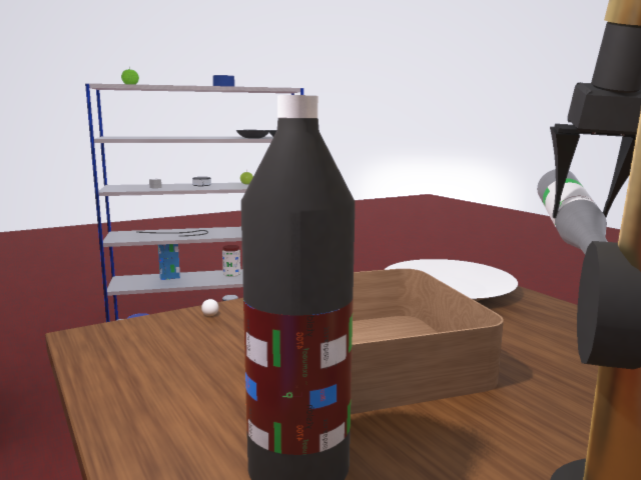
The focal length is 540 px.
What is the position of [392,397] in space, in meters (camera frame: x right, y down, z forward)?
(0.074, 0.164, 0.562)

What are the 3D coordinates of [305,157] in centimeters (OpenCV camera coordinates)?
(-1.0, -5.9, 38.8)

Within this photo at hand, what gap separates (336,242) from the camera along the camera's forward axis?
1.290 feet

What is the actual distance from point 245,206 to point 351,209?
3.05 inches

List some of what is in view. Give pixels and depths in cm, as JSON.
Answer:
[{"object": "bottle", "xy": [573, 211], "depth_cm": 71.1}]

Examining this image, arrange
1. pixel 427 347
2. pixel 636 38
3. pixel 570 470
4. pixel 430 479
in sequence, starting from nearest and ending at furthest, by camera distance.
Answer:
pixel 570 470 < pixel 430 479 < pixel 427 347 < pixel 636 38

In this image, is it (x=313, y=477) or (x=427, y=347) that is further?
(x=427, y=347)

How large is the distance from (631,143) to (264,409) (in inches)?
21.90

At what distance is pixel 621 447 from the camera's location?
34.7 centimetres

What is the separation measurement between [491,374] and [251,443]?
0.949ft

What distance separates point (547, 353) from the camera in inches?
27.31

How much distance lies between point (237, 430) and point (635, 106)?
58.0cm

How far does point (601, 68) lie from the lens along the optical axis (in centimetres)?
63.6

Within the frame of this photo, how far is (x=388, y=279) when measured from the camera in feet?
2.602

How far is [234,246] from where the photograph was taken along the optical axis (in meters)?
2.559

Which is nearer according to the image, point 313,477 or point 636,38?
point 313,477

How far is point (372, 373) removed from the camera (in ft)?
1.797

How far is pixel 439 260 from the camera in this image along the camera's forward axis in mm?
1045
